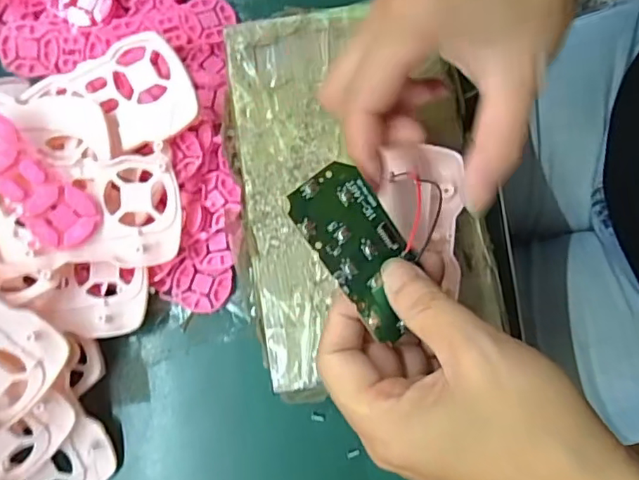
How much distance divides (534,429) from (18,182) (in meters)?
0.25

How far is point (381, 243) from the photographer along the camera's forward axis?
0.716 ft

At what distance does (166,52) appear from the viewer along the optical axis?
0.953 feet

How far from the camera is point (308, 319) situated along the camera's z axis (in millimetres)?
266

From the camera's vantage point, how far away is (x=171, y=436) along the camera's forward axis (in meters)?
0.29

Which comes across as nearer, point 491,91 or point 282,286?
point 491,91

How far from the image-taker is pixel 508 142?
204mm

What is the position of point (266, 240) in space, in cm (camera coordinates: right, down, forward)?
(-2.7, 0.0, 27.8)

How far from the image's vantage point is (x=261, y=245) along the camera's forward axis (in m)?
0.28

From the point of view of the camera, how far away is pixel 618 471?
16.3 centimetres

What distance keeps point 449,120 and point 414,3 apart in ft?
0.31

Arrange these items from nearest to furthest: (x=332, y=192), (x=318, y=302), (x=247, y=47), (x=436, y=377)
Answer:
(x=436, y=377) < (x=332, y=192) < (x=318, y=302) < (x=247, y=47)

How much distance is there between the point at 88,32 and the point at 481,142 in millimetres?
241

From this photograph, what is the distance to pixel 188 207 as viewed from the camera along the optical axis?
29.2 cm

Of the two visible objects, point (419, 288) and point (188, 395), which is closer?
point (419, 288)

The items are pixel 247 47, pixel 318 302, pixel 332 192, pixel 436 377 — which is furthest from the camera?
pixel 247 47

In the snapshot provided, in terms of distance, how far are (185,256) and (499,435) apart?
192mm

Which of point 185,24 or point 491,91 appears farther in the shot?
point 185,24

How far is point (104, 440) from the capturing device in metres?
0.28

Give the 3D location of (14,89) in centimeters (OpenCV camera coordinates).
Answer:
(-18.0, -8.9, 33.4)

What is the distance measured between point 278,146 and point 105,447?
0.18m

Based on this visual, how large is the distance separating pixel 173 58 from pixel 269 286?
0.13 m

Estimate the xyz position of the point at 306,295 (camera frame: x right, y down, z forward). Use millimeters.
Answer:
(-6, 29, 270)
